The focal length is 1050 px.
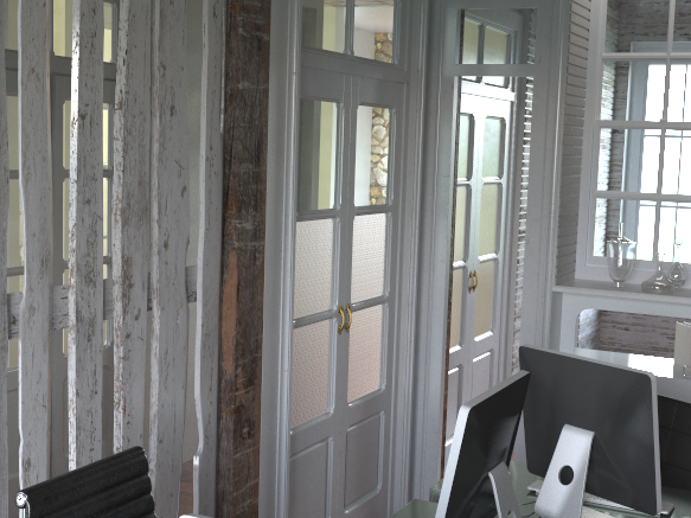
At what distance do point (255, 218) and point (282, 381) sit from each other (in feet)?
2.09

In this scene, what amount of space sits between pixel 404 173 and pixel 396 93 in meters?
0.37

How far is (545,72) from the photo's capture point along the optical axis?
15.1 ft

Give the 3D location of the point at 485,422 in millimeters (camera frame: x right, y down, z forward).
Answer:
(333, 389, 2485)

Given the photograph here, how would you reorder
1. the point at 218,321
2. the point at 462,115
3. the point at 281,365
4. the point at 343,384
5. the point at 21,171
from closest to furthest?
the point at 21,171 → the point at 218,321 → the point at 281,365 → the point at 343,384 → the point at 462,115

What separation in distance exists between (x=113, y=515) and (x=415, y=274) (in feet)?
8.25

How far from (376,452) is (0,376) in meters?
2.44

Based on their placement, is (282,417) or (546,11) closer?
(282,417)

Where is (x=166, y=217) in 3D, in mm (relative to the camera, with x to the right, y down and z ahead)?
(-547, -127, 3225)

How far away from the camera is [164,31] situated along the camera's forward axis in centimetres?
314

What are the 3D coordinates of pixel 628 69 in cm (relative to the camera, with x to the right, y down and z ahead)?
(130, -87, 480)

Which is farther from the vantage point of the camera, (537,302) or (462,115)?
(462,115)

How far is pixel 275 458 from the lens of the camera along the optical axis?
12.6 ft

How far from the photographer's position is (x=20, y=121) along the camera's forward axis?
266 cm

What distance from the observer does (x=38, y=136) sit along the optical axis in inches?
107

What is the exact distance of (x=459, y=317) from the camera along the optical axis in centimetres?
565

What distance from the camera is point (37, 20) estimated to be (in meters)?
2.68

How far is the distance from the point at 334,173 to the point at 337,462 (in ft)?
3.99

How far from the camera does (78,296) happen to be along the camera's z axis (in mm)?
2899

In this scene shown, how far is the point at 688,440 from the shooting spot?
12.2 feet

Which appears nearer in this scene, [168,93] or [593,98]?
[168,93]

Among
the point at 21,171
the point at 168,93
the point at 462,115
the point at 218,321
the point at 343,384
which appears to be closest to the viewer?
the point at 21,171

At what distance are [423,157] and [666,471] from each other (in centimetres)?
184
